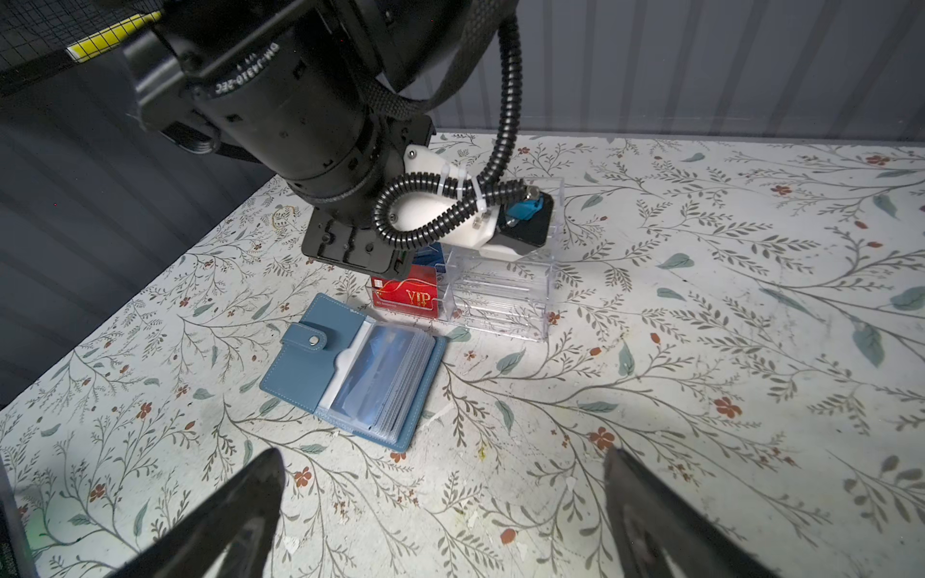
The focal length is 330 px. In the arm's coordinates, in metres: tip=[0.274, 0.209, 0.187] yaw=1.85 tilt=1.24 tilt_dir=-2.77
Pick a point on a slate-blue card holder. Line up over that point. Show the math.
Slate-blue card holder: pixel (309, 369)
Where the gripper would land: (505, 547)
Gap right in the image ≈ -0.168 m
Gap up in the image ≈ 0.131 m
Image right, in the arm's axes = (cos(yaw), sin(yaw)) = (cos(1.85), sin(1.85)) = (-0.276, 0.961)
Image up, in the arm's axes = (-sin(yaw), cos(yaw)) = (-0.961, -0.276)
Move = gap right × image right + gap up × image up = -0.168 × (-0.276, 0.961) + 0.131 × (-0.961, -0.276) = (-0.080, -0.198) m
New position = tip + move = (0.274, 0.209) + (-0.080, -0.198) = (0.194, 0.011) m
Length of the move = √((-0.080)² + (-0.198)²) = 0.214 m
Lined up before the move (within 0.02 m)? 0.214 ≥ 0.02, so no
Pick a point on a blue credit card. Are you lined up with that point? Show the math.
Blue credit card: pixel (372, 372)
Where the gripper would land: (505, 547)
Gap right in the image ≈ -0.100 m
Gap up in the image ≈ 0.118 m
Image right, in the arm's axes = (cos(yaw), sin(yaw)) = (cos(1.85), sin(1.85)) = (-0.276, 0.961)
Image up, in the arm's axes = (-sin(yaw), cos(yaw)) = (-0.961, -0.276)
Move = gap right × image right + gap up × image up = -0.100 × (-0.276, 0.961) + 0.118 × (-0.961, -0.276) = (-0.086, -0.129) m
New position = tip + move = (0.274, 0.209) + (-0.086, -0.129) = (0.188, 0.080) m
Length of the move = √((-0.086)² + (-0.129)²) = 0.155 m
Lined up (within 0.02 m)? 0.155 ≥ 0.02, so no
